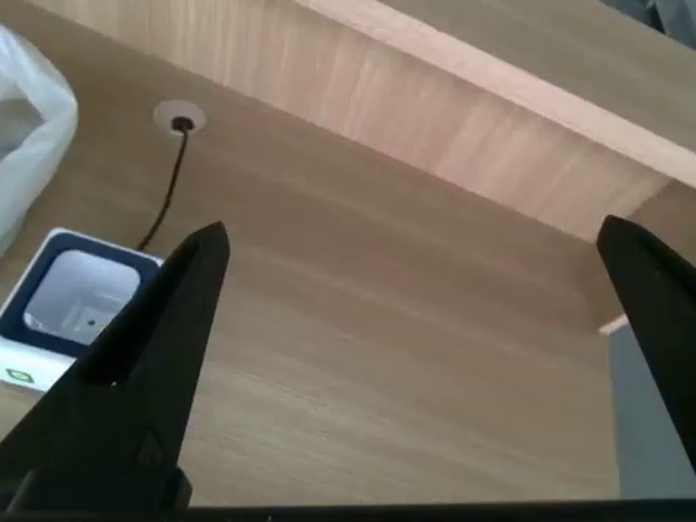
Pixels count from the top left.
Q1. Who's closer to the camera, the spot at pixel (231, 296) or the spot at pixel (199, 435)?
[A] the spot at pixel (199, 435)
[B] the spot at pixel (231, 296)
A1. A

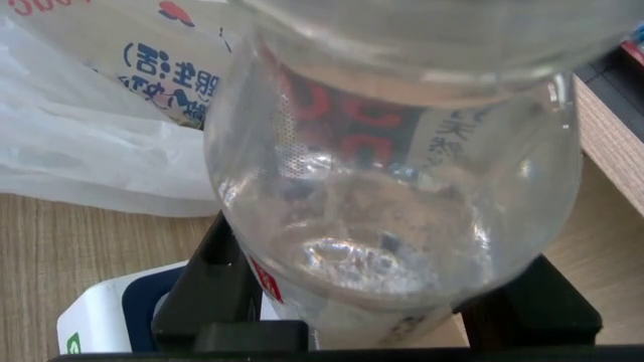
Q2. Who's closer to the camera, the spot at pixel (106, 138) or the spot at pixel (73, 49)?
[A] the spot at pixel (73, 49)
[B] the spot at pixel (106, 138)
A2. B

